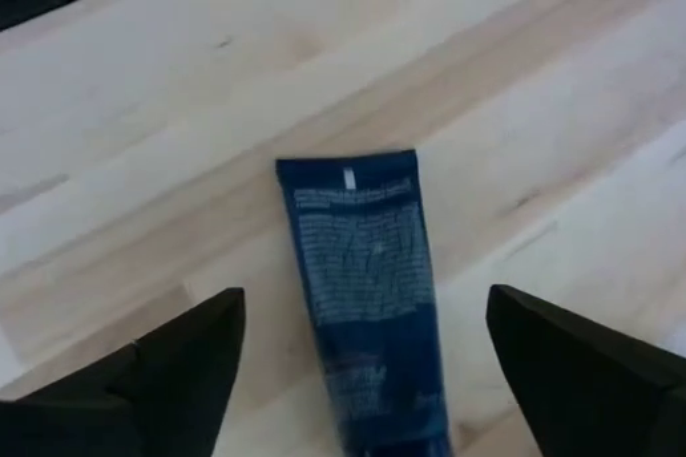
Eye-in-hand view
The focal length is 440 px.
The separation between the fingertips and the blue tube at [354, 203] measures 3 cm.
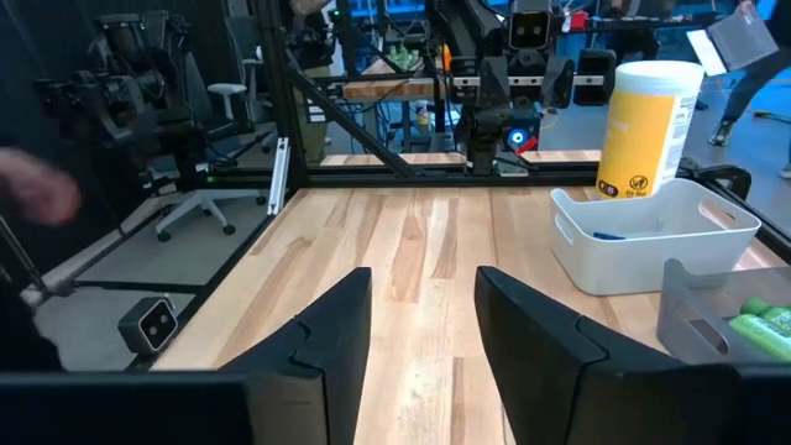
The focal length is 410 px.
The separation between the fingertips and the green tube at [768, 338] measures 42 cm.
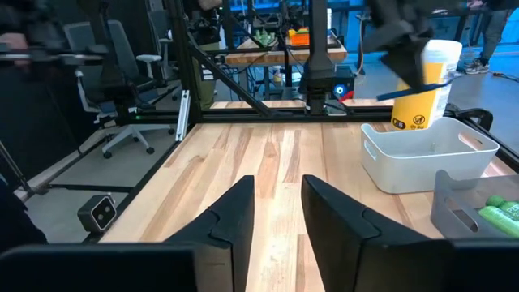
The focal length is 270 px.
The separation between the fingertips and the green tube at [496, 216] measures 42 cm.
